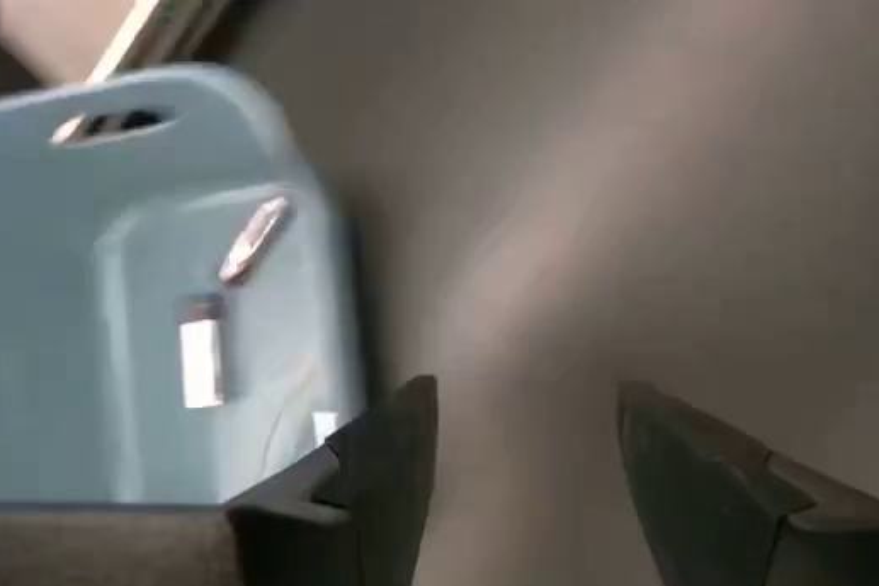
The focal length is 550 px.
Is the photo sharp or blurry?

Blurry

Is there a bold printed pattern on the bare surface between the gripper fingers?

No, it looks plain, with only soft blurry light and dark areas.

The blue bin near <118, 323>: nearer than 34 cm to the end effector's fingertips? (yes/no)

yes

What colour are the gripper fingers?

Black

